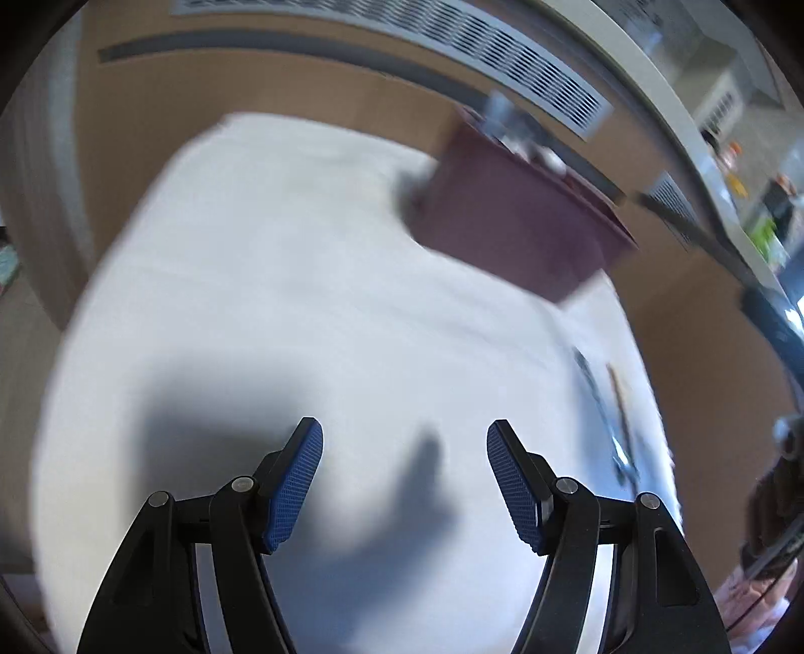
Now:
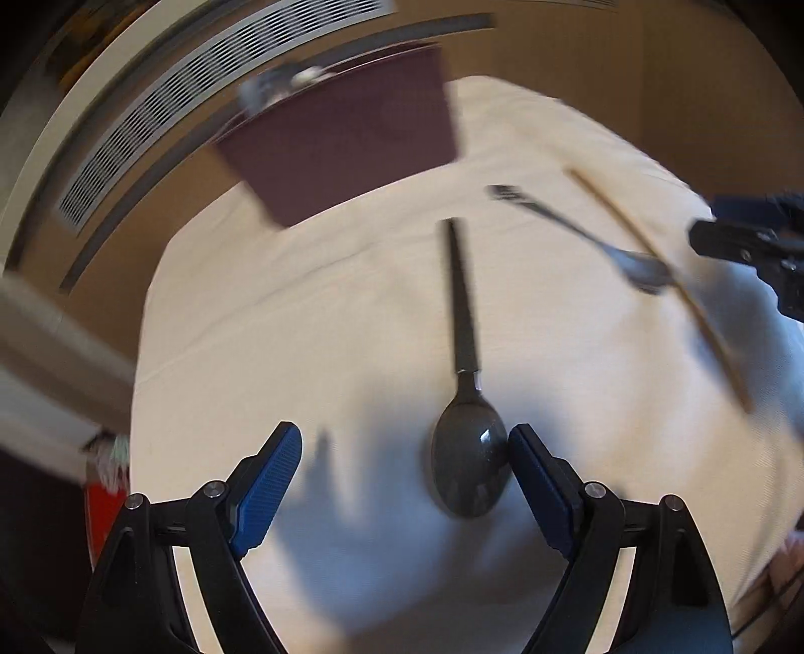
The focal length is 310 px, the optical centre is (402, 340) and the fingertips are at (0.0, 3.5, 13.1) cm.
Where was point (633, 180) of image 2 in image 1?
[640, 402]
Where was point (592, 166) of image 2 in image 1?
[623, 375]
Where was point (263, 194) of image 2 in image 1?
[450, 211]
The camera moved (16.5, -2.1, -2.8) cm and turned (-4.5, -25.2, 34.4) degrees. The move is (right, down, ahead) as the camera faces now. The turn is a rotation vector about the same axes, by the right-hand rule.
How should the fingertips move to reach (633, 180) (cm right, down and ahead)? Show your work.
In image 1: (640, 402)
Lens distortion: too large to triangulate
Estimated depth ≈ 15.6 cm
Right of the camera ≈ 16.9 cm
Down from the camera ≈ -11.7 cm
Offset = (right, down, depth) - fingertips = (16.9, -11.7, 15.6) - (0.0, 3.5, 13.1) = (16.9, -15.2, 2.5) cm
Would closing now pinch that exact spot? no
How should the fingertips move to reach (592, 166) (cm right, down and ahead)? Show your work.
In image 1: (623, 375)
Lens distortion: too large to triangulate
Estimated depth ≈ 17.4 cm
Right of the camera ≈ 14.4 cm
Down from the camera ≈ -13.2 cm
Offset = (right, down, depth) - fingertips = (14.4, -13.2, 17.4) - (0.0, 3.5, 13.1) = (14.4, -16.7, 4.3) cm
Would closing now pinch that exact spot? no
